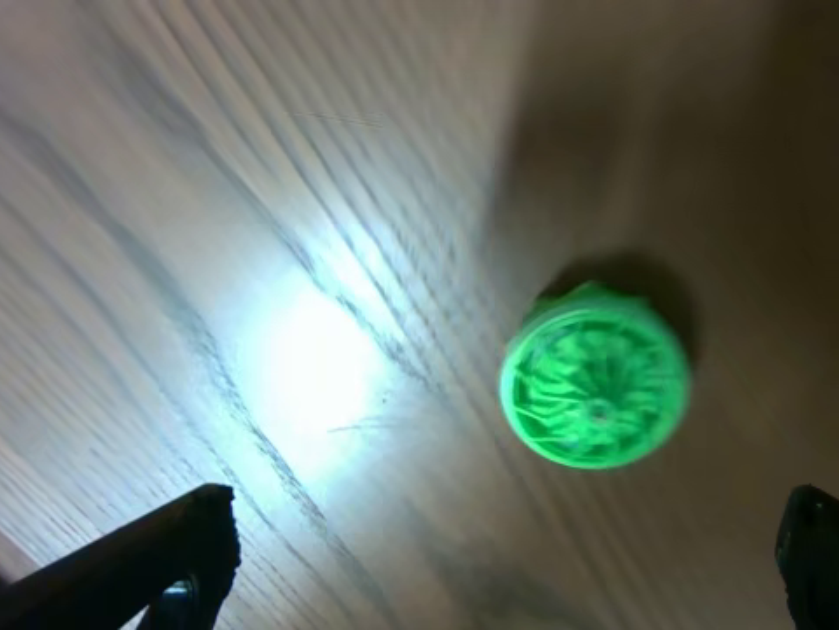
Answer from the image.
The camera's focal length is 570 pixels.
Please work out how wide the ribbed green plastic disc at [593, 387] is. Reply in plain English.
0.051m, roughly.

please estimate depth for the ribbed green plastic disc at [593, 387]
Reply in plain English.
Roughly 0.158m.

